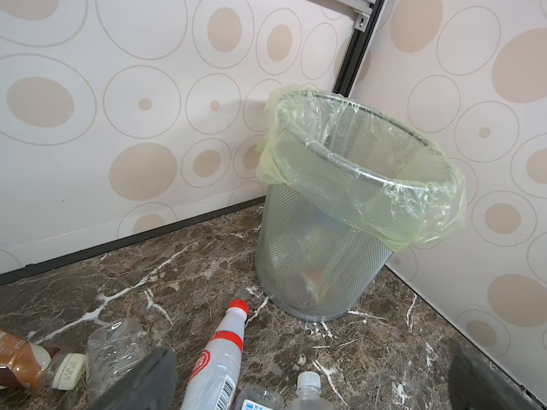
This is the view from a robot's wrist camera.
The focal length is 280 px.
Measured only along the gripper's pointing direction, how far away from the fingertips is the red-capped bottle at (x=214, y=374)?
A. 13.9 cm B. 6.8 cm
A.

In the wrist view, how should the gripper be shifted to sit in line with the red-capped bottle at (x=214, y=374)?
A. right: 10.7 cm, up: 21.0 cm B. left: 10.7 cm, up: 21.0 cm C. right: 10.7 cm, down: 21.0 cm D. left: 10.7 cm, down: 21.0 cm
D.

